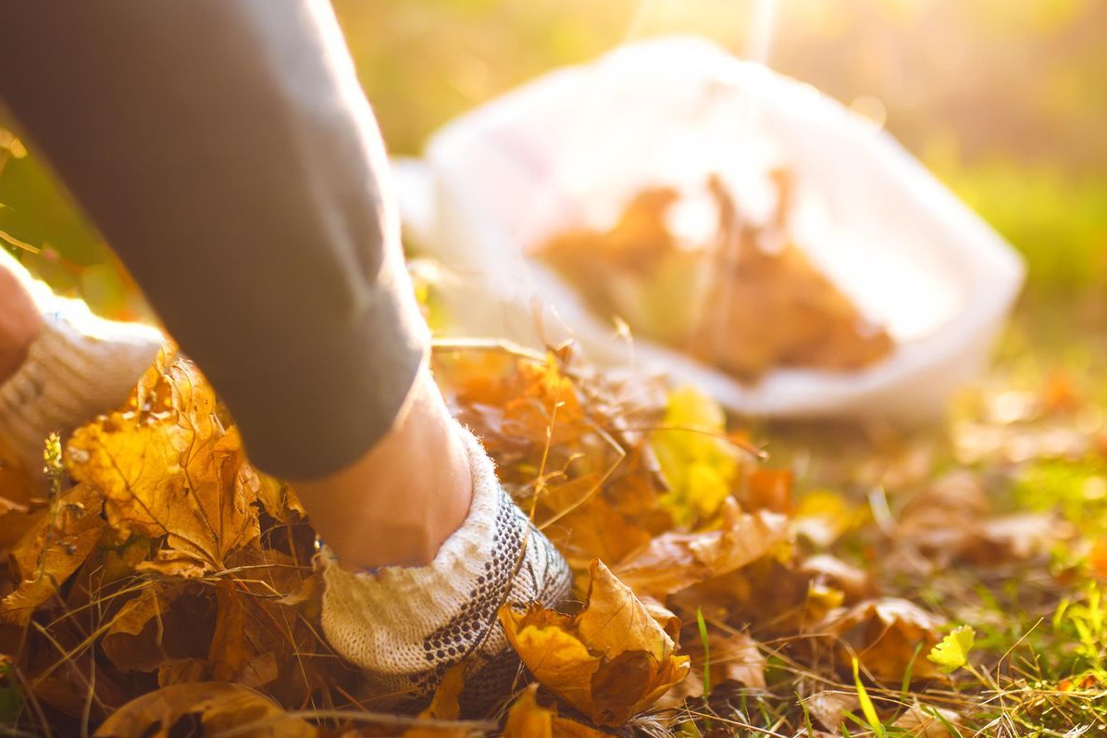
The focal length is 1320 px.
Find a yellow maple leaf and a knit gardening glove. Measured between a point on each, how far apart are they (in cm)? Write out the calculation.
Yellow maple leaf: pixel (599, 651), depth ≈ 58.4 cm
Knit gardening glove: pixel (446, 603), depth ≈ 54.8 cm
Difference in the image plane ≈ 7.1 cm
Depth difference = 58.4 - 54.8 = 3.6 cm
Distance = √(difference in the image plane² + depth difference²) = √(7.1² + 3.6²) = 8.0 cm
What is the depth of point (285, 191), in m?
0.435
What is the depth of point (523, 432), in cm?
73.7
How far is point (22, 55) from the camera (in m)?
0.413
